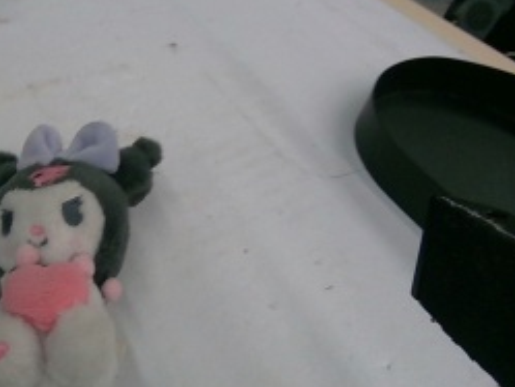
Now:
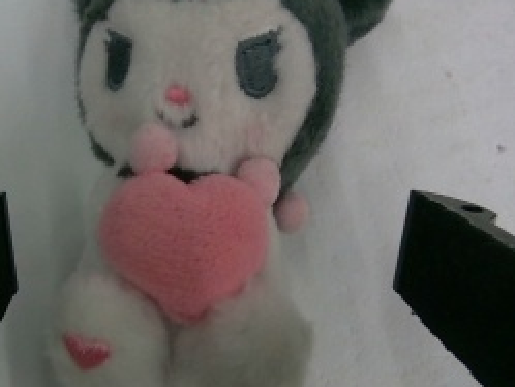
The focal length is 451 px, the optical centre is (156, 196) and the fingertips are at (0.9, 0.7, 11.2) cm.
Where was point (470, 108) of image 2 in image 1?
[224, 232]
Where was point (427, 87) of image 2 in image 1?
[198, 225]
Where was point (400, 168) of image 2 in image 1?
[190, 270]
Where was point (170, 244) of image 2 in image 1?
[33, 288]
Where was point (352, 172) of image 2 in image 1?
[163, 276]
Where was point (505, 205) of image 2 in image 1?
[254, 281]
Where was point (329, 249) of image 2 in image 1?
[155, 322]
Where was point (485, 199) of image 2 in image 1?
[242, 279]
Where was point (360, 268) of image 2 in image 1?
[176, 330]
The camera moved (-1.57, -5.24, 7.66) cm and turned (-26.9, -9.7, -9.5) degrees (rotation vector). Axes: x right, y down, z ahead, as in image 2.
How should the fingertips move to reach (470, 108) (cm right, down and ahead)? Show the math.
In image 1: (224, 232)
Lens distortion: small
Without the rotation = (224, 232) rotated by (26.9, 9.7, 9.5) degrees = (325, 28)
Disparity in x = 325 − 470 = -145 px
Pixels from centre = 325 − 156 = 169 px
Depth = (focal length × move right − pixels from centre × move ahead) / disparity = (451 × (-1.57) − 169 × 7.66) / (-145) = (-708.07 − 1294.54) / (-145) = -2002.61 / (-145) = 13.8 cm
Right of the camera = (x − centre x) × depth / focal length = (470 − 156) × 13.8 / 451 = 9.6 cm
Down from the camera = (y − centre y) × depth / focal length = (108 − 196) × 13.8 / 451 = -2.7 cm
From the fingertips = (right, down, depth) − fingertips = (9.6, -2.7, 13.8) − (0.9, 0.7, 11.2) = (8.7, -3.4, 2.6) cm
Between the fingers? no
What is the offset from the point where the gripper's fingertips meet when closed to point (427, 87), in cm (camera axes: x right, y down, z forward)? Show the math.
In image 1: (198, 225)
Lens distortion: small
Without the rotation = (198, 225) rotated by (26.9, 9.7, 9.5) degrees = (298, 15)
Disparity in x = 298 − 427 = -129 px
Pixels from centre = 298 − 156 = 142 px
Depth = (focal length × move right − pixels from centre × move ahead) / disparity = (451 × (-1.57) − 142 × 7.66) / (-129) = (-708.07 − 1087.72) / (-129) = -1795.79 / (-129) = 13.9 cm
Right of the camera = (x − centre x) × depth / focal length = (427 − 156) × 13.9 / 451 = 8.4 cm
Down from the camera = (y − centre y) × depth / focal length = (87 − 196) × 13.9 / 451 = -3.4 cm
From the fingertips = (right, down, depth) − fingertips = (8.4, -3.4, 13.9) − (0.9, 0.7, 11.2) = (7.5, -4.1, 2.7) cm
Between the fingers? no
